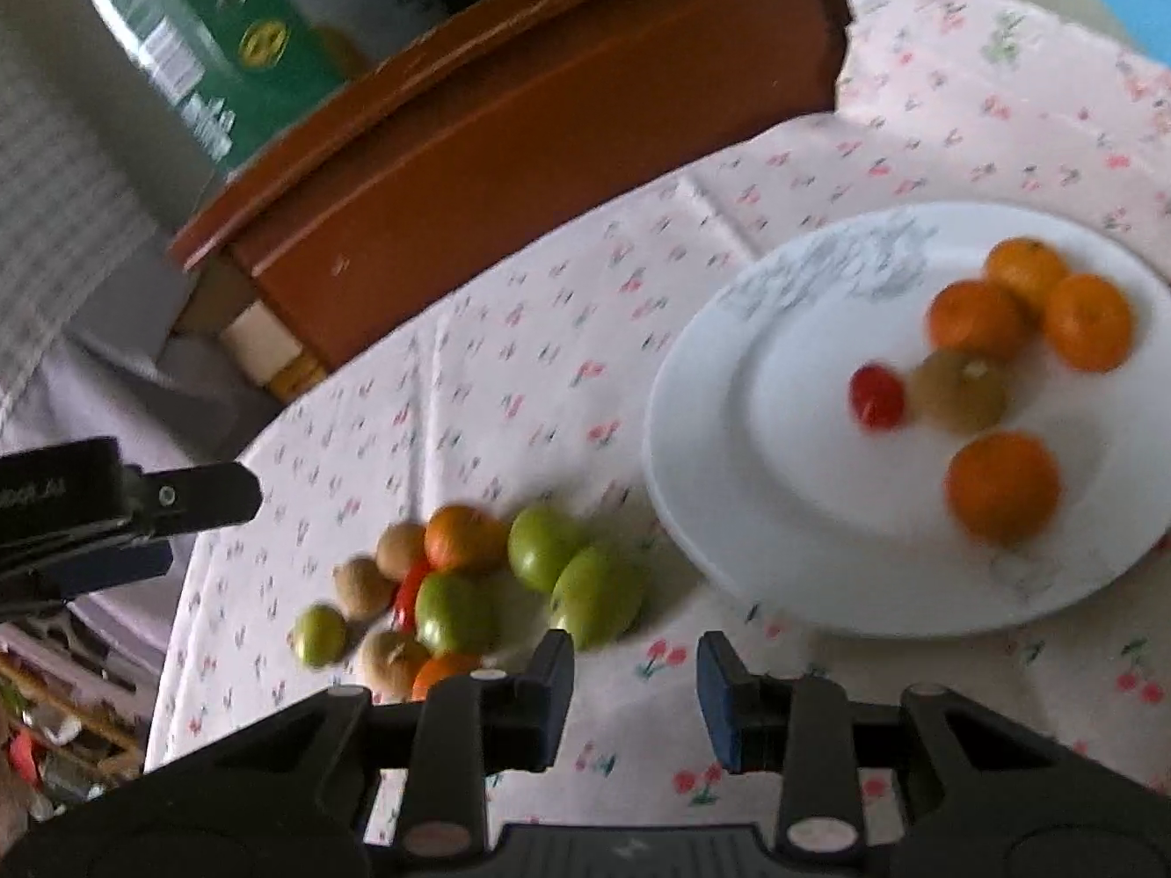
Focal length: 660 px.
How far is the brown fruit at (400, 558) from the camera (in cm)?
28.6
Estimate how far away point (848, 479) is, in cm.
20.6
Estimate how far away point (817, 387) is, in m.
0.237
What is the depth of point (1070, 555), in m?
0.146
